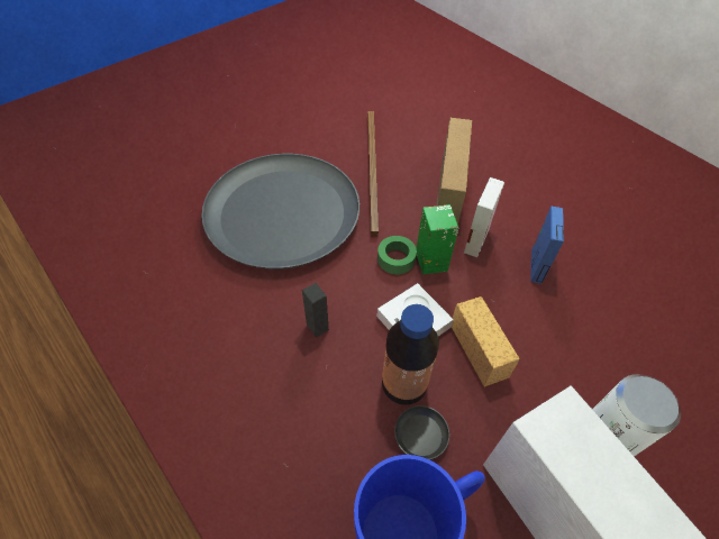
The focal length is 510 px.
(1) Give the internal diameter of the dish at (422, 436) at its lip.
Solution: 0.056 m
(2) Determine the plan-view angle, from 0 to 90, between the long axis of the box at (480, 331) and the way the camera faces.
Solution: 21°
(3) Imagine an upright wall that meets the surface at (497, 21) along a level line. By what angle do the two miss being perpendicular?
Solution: 90°
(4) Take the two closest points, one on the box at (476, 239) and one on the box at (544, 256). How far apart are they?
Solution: 0.063 m
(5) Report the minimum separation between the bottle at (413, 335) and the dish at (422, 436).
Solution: 0.007 m
